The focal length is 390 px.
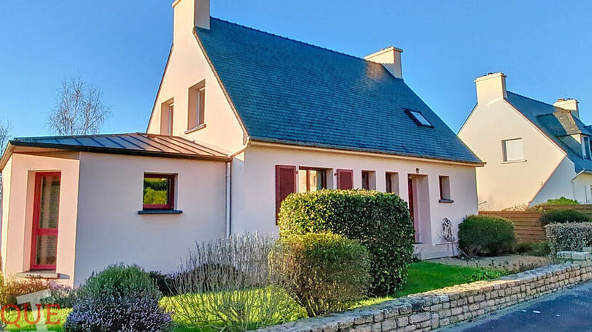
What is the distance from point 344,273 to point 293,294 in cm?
81

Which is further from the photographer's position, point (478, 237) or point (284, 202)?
point (478, 237)

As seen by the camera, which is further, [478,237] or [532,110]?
[532,110]

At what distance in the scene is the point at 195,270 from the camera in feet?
19.0

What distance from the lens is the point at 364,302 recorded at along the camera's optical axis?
6.74 metres

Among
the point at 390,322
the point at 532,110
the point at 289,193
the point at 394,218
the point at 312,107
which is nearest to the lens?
the point at 390,322

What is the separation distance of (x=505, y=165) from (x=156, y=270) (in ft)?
71.3

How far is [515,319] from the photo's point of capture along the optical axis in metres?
6.68

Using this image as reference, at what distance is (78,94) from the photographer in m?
22.3

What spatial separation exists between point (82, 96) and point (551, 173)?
88.1 feet

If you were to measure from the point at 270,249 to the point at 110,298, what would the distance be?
88.4 inches

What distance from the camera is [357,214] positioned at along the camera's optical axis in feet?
23.6

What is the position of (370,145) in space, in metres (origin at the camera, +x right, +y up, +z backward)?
(2.35, 0.66, -12.22)

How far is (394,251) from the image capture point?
748cm

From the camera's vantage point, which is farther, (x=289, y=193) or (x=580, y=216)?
(x=580, y=216)

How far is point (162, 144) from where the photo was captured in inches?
401

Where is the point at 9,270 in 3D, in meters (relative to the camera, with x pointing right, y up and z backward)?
(-6.22, -2.28, -8.46)

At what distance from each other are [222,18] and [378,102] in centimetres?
667

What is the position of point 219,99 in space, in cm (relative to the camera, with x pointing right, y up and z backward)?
(-214, 189, -1097)

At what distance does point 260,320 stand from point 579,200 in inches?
891

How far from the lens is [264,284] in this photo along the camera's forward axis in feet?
17.7

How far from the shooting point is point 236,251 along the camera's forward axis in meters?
5.64

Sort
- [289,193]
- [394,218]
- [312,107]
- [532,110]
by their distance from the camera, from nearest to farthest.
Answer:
[394,218]
[289,193]
[312,107]
[532,110]
